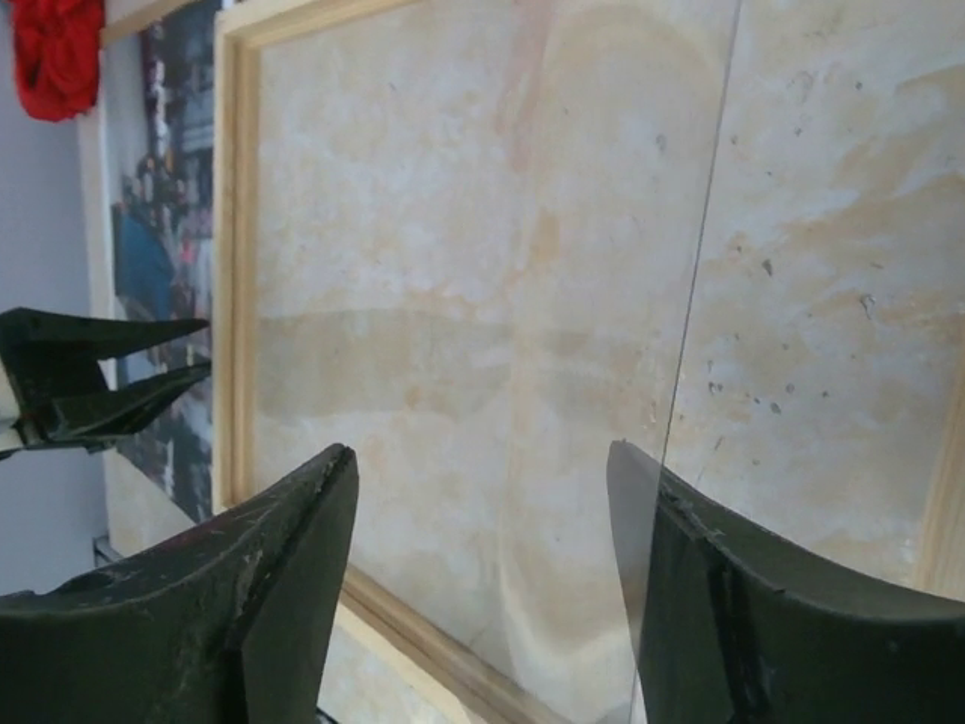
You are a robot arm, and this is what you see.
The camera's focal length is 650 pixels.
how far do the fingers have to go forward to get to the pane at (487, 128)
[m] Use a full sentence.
Depth-wise, along the approach, the pane at (487, 128) lies in front of the fingers by 0.173 metres.
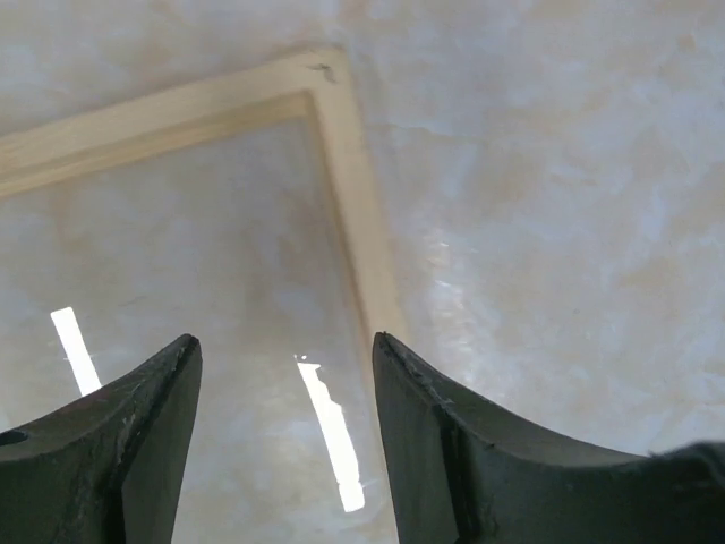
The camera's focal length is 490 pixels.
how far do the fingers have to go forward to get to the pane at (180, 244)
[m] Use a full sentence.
Depth-wise, along the approach, the pane at (180, 244) lies in front of the fingers by 0.068 metres.
